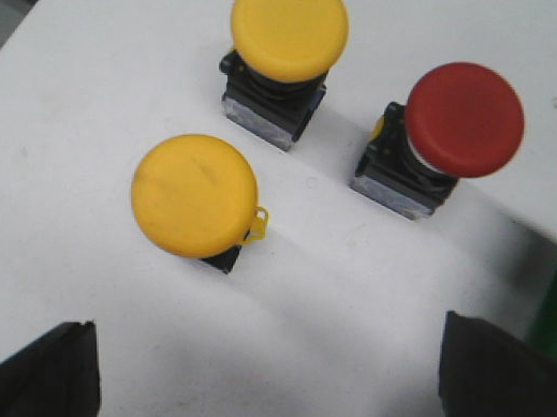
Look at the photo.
open gripper how much for the red button at column 465, row 113? Report lengths in cm. Reply in plain English. Answer: The true width of the red button at column 465, row 113 is 3.8 centimetres.
Give me the direct distance from the red button at column 465, row 113 to the yellow button at column 291, row 40. Report lengths in cm. Reply in plain English. Answer: The distance from the red button at column 465, row 113 to the yellow button at column 291, row 40 is 6.0 centimetres.
I'd like the distance from the camera to the red button at column 465, row 113. Report lengths in cm. Reply in plain English. Answer: The red button at column 465, row 113 appears at a camera distance of 16.9 centimetres.
